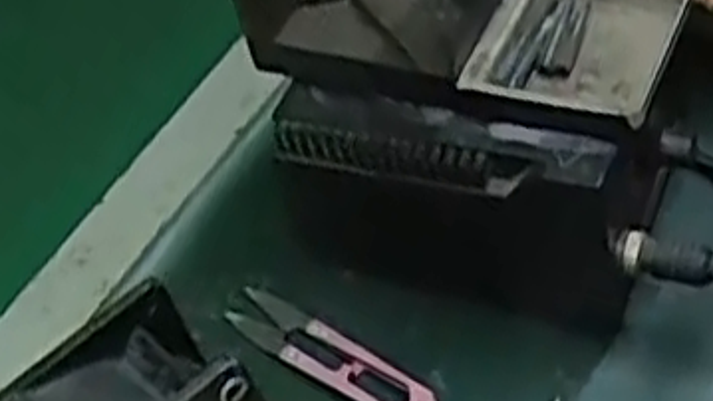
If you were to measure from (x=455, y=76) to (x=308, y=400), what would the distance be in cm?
14.6

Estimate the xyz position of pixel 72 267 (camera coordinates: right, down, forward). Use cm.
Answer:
(-12.7, 3.0, 56.5)

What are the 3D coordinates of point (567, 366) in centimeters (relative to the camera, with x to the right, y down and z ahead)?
(8.6, 6.8, 50.4)

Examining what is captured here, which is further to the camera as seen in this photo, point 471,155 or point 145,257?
point 145,257

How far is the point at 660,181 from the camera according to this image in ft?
1.586

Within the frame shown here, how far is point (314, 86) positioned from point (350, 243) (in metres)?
0.066

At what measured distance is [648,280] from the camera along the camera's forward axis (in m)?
0.486

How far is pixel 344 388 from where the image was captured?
504mm

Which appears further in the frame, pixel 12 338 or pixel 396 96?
pixel 12 338

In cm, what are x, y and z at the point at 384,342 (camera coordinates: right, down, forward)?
(1.2, 5.9, 51.2)

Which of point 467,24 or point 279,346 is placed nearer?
point 467,24

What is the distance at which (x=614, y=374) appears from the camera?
19.59 inches

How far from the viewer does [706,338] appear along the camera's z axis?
1.611 feet

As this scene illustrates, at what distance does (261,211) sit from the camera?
20.60 inches

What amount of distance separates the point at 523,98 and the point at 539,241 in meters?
0.055

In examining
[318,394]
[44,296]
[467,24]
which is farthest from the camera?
[44,296]

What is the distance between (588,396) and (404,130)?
0.428 feet

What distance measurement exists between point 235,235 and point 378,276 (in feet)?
0.213

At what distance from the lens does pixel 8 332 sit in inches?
21.67

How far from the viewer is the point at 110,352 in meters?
0.336

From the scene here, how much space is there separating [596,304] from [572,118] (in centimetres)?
8.8

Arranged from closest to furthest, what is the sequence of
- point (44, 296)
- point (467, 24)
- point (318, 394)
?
point (467, 24), point (318, 394), point (44, 296)

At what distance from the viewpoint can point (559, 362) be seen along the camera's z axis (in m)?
0.505
